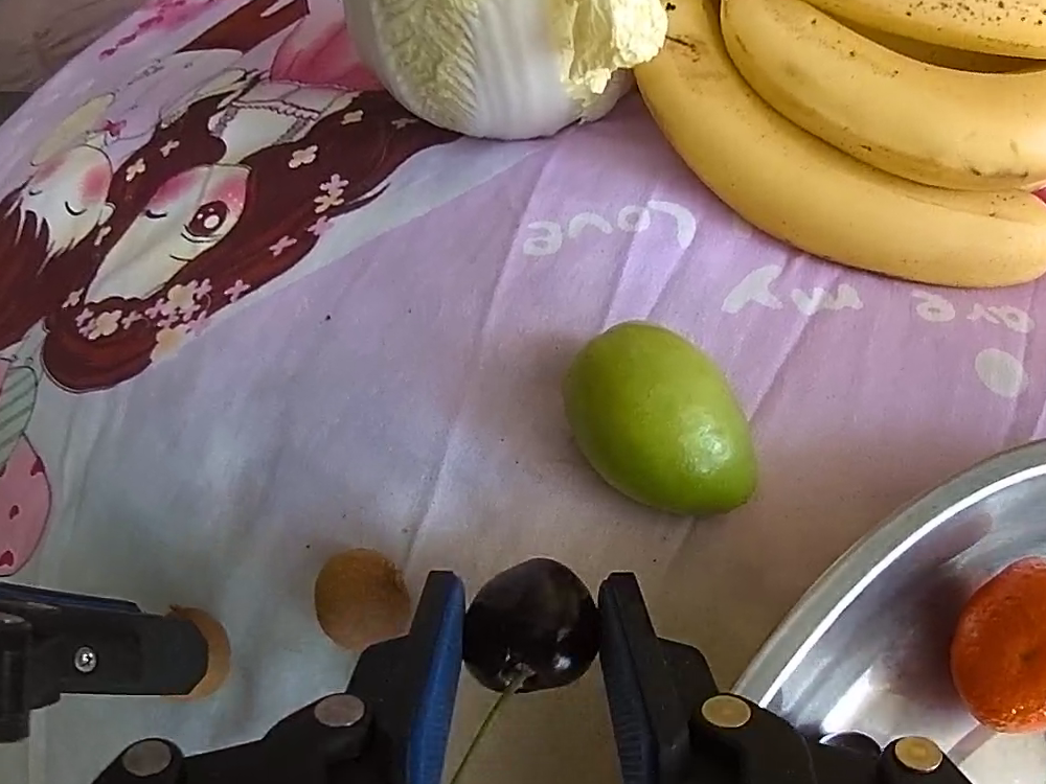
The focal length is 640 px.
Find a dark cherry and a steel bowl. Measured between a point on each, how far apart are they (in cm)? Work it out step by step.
Dark cherry: pixel (531, 624), depth ≈ 11.2 cm
Steel bowl: pixel (891, 629), depth ≈ 12.6 cm
Gap in the image plane ≈ 8.5 cm
Depth gap = 12.6 − 11.2 = 1.4 cm
Straight-line distance = √(gap in the image plane² + depth gap²) = √(8.5² + 1.4²) = 8.6 cm
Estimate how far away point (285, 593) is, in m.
0.17
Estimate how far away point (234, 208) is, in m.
0.24
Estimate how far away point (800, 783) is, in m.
0.06
